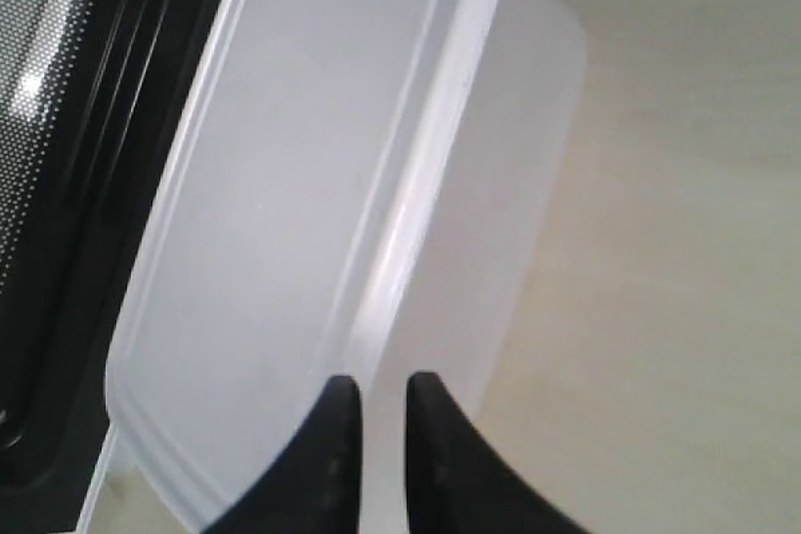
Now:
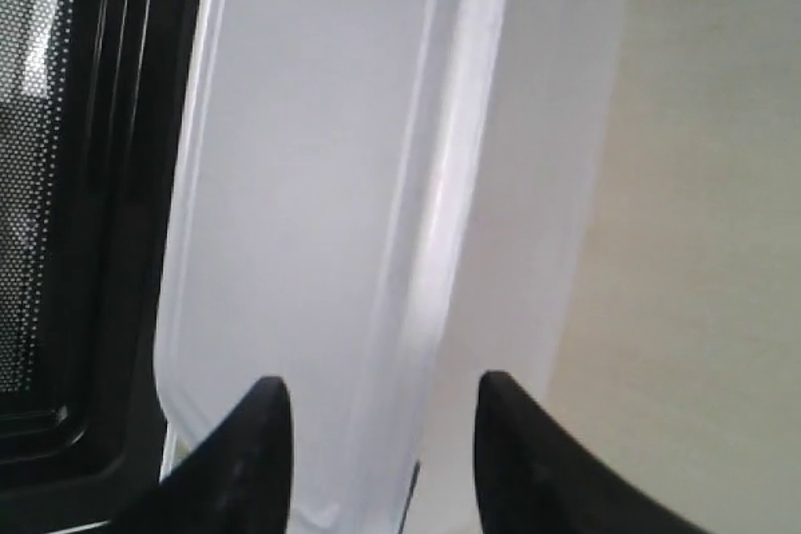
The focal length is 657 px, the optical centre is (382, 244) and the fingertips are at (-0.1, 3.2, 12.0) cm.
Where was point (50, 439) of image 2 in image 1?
out of view
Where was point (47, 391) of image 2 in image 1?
out of view
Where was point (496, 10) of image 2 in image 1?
[470, 71]
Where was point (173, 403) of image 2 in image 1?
[117, 402]
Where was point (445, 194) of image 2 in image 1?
[407, 217]
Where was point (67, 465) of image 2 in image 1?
out of view
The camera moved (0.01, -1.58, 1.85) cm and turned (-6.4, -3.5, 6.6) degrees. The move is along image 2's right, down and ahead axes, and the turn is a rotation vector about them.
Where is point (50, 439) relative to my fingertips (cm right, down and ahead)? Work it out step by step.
Match in image 1: out of view, so can't triangulate
Depth ≈ 32.4 cm
Right of the camera ≈ -16.2 cm
Down from the camera ≈ 9.5 cm
From the fingertips = (right, down, depth) - fingertips = (-16.2, 9.5, 32.4) - (-0.1, 3.2, 12.0) = (-16.1, 6.3, 20.4) cm
Between the fingers? no
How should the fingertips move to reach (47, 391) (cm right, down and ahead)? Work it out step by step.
Match in image 1: out of view, so can't triangulate
Depth ≈ 32.4 cm
Right of the camera ≈ -16.3 cm
Down from the camera ≈ 7.2 cm
From the fingertips = (right, down, depth) - fingertips = (-16.3, 7.2, 32.4) - (-0.1, 3.2, 12.0) = (-16.2, 4.0, 20.4) cm
Between the fingers? no
